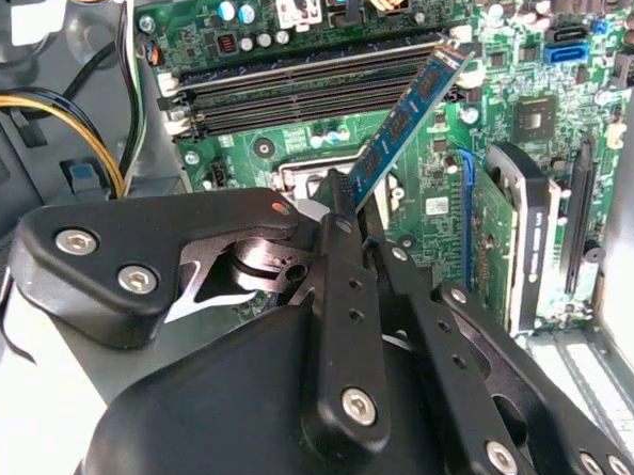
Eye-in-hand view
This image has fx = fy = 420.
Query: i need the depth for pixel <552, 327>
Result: 30.1 centimetres
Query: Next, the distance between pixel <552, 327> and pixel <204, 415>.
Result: 30.4 centimetres
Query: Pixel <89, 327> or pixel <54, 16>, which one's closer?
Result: pixel <89, 327>
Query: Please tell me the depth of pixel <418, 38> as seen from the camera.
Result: 18.7 centimetres
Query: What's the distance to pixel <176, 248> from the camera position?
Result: 8.5 centimetres
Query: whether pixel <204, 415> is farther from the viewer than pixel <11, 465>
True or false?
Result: false
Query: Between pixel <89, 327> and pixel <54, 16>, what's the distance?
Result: 13.7 centimetres
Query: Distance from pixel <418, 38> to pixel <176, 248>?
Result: 15.5 centimetres
